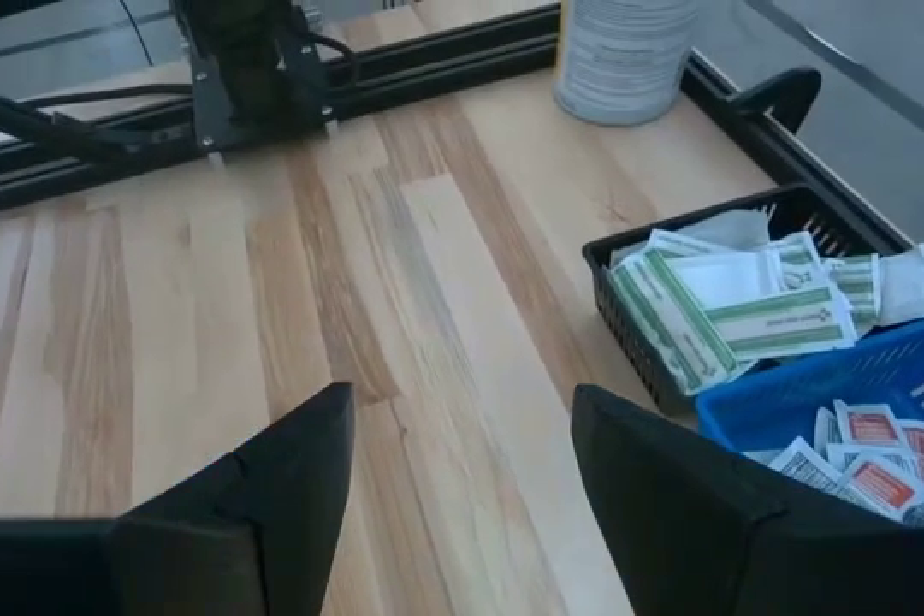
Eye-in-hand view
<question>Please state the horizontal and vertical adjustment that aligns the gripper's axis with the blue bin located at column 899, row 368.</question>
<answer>right 255 millimetres / down 79 millimetres</answer>
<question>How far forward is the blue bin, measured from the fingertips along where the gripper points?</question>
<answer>174 millimetres</answer>
